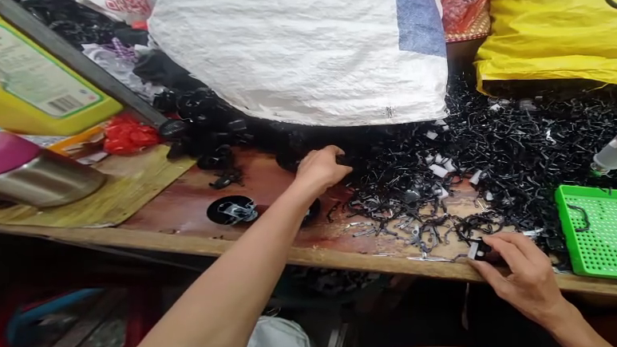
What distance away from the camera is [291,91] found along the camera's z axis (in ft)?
1.226

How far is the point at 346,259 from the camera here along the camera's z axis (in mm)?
349

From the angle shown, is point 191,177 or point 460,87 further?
point 191,177

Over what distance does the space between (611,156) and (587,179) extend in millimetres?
87

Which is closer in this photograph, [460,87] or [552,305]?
[552,305]

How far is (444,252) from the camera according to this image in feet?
1.008

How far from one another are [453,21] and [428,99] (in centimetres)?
25.7

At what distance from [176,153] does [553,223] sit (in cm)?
61.8

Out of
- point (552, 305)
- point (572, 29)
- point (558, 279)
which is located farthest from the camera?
point (572, 29)

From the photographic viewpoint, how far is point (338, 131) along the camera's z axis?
482mm

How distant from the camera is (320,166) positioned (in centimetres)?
35.6

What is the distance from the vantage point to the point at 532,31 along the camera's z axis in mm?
302

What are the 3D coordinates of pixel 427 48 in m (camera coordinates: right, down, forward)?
(0.162, -0.254, 0.334)

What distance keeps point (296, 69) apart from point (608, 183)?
0.502 m

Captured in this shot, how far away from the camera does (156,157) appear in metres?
0.589

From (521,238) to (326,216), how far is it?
0.864 feet

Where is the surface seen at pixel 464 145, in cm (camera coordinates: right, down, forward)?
(23.1, -5.3, 35.2)

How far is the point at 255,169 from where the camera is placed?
1.727 ft

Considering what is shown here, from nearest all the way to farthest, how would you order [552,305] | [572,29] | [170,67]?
[552,305] → [572,29] → [170,67]

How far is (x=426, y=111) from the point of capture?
1.086ft

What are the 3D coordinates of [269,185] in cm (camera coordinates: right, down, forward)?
(-5.4, 2.3, 49.6)

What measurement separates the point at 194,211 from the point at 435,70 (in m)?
0.454

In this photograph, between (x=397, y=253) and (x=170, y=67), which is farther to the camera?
(x=170, y=67)
